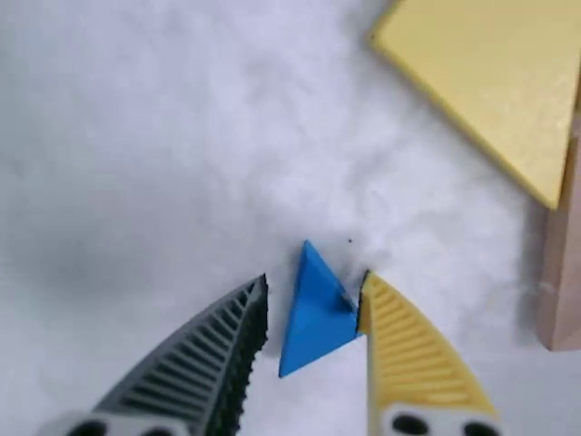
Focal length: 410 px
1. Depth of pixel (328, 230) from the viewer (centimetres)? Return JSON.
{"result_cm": 12}
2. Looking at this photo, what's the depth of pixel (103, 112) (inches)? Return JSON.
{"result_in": 4}
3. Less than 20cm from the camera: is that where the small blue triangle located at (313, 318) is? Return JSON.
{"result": true}
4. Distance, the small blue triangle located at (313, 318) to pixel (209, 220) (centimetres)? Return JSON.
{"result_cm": 4}
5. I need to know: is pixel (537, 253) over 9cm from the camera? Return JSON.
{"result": true}
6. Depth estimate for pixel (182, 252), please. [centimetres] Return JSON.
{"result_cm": 13}
